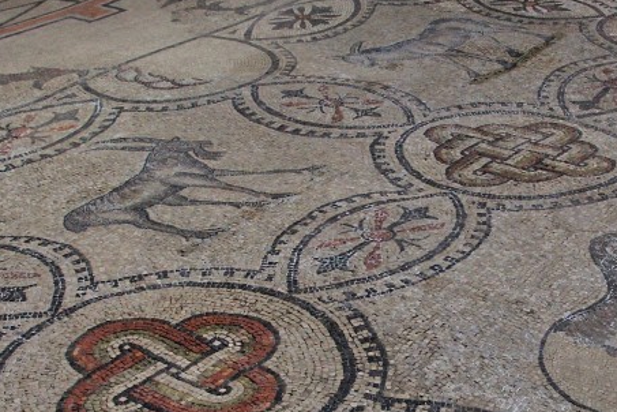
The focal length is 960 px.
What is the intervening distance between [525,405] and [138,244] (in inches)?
52.6

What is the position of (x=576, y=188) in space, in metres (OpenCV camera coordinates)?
(0.90, -0.06, 3.16)

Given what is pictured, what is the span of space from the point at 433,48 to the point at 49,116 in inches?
67.7

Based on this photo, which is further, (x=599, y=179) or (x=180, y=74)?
(x=180, y=74)

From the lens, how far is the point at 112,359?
2491 mm

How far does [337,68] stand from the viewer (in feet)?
14.2

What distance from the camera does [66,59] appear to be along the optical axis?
15.0 feet

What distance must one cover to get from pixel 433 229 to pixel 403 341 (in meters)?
0.60

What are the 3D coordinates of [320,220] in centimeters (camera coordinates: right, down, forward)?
(4, 5, 307)

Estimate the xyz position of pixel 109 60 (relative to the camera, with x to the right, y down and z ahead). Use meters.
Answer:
(-0.87, -0.64, 4.54)

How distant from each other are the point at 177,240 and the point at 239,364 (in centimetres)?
69

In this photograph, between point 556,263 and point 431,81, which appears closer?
point 556,263

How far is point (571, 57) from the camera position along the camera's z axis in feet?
14.1

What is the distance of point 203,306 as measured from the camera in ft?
8.76

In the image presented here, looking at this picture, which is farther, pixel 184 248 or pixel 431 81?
pixel 431 81

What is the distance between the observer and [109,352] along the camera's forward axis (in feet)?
8.25

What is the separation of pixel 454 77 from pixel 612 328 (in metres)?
1.94

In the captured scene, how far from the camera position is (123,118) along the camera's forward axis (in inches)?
154

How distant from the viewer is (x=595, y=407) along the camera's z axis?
2.18m

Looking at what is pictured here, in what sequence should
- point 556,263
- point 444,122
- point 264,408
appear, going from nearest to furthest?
point 264,408, point 556,263, point 444,122

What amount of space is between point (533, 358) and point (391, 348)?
364 mm

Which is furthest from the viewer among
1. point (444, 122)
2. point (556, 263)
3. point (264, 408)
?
point (444, 122)

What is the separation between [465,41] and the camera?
4576 mm
